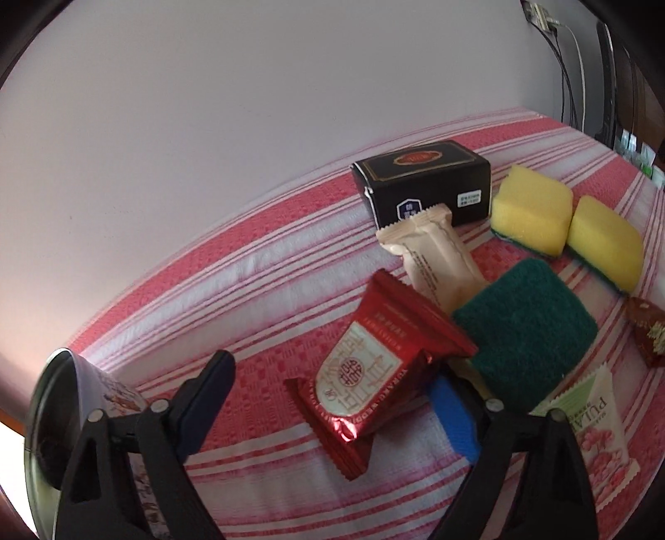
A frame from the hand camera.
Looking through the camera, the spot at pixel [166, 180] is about 23.2 cm away.
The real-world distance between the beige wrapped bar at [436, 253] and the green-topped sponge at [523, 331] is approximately 7.3 cm.
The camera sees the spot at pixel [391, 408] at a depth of 8.4 cm.
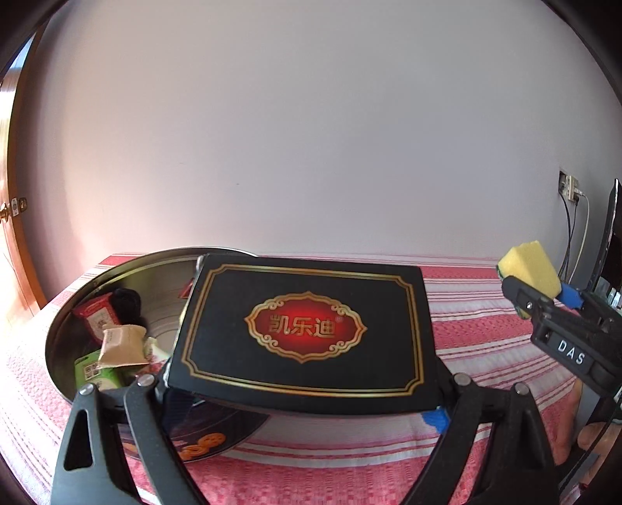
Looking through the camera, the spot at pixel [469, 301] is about 29.9 cm away.
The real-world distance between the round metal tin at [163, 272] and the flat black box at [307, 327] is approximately 27.3 cm.
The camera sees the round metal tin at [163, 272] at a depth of 27.4 cm.
